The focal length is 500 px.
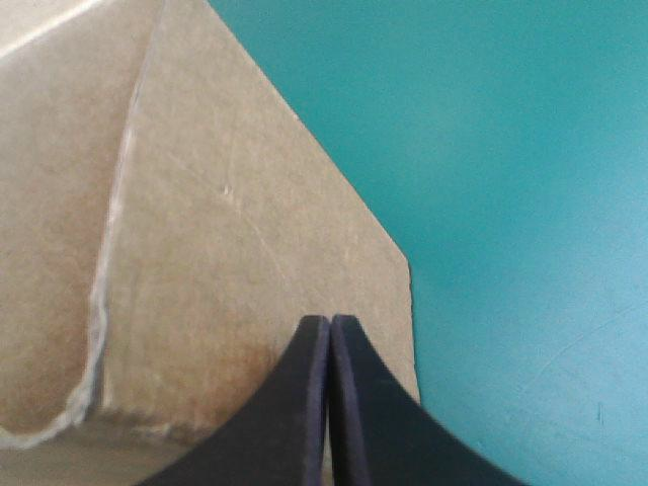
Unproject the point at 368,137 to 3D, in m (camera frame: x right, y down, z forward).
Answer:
(0.027, -0.050, 0.303)

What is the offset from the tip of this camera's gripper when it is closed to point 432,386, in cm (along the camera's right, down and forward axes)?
(4.8, 4.3, 10.4)

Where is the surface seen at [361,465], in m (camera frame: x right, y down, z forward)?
(0.005, 0.031, 0.064)

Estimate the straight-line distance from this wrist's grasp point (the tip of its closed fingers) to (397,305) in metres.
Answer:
0.110

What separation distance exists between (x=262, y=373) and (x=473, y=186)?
0.176 m

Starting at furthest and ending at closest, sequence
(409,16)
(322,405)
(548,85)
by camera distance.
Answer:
(409,16), (548,85), (322,405)

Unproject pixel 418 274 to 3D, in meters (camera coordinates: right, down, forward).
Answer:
(0.048, 0.028, 0.252)

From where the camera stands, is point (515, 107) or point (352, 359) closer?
point (352, 359)

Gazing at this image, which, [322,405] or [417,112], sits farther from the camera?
[417,112]

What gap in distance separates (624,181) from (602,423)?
10.5 cm

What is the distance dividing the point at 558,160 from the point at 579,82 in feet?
0.150

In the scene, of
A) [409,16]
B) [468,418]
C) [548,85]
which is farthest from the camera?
[409,16]

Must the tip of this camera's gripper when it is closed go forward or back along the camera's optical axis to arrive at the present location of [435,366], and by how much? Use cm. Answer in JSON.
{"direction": "forward", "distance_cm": 10.7}

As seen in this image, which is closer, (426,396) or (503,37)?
(426,396)

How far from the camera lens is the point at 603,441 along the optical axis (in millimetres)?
191

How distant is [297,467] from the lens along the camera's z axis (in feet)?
0.205

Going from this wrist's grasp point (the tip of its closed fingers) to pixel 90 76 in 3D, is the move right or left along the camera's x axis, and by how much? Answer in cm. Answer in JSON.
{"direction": "left", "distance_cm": 5.1}

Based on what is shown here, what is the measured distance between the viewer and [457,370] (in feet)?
0.737

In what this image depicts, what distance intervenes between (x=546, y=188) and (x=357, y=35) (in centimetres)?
17.2

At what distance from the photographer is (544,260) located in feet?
0.749

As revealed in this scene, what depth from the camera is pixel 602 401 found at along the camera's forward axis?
197mm

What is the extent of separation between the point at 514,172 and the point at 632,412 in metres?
0.116

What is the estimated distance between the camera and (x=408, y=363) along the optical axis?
0.225 m

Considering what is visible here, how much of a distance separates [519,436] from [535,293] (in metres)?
0.061

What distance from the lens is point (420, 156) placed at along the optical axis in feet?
0.923

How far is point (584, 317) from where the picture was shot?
21.1 cm

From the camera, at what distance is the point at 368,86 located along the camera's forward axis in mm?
320
